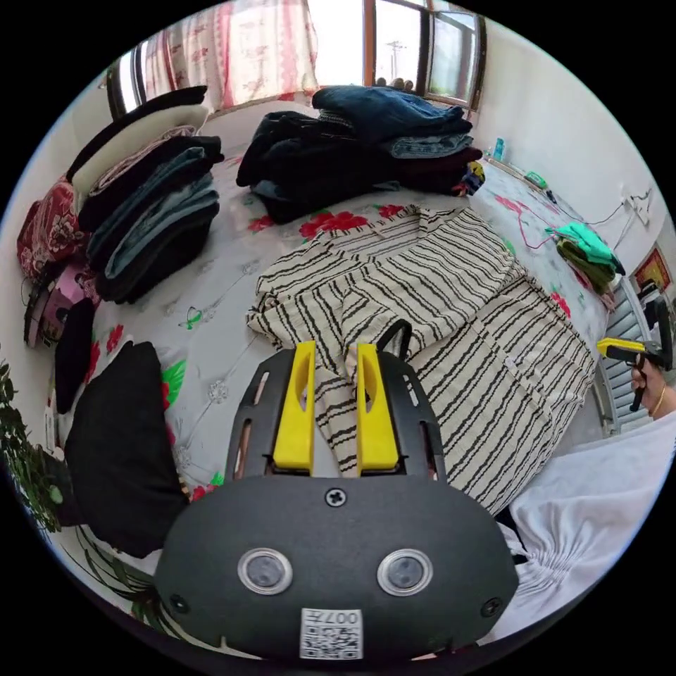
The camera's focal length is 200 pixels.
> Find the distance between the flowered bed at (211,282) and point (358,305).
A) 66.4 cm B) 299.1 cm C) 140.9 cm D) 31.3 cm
D
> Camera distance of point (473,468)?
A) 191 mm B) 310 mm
A
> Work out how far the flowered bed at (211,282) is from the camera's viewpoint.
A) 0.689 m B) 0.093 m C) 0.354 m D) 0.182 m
C
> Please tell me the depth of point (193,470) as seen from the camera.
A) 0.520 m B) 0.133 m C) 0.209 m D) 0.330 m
C
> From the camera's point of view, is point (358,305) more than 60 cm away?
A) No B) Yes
A
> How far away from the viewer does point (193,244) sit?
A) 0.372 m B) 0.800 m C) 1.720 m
A
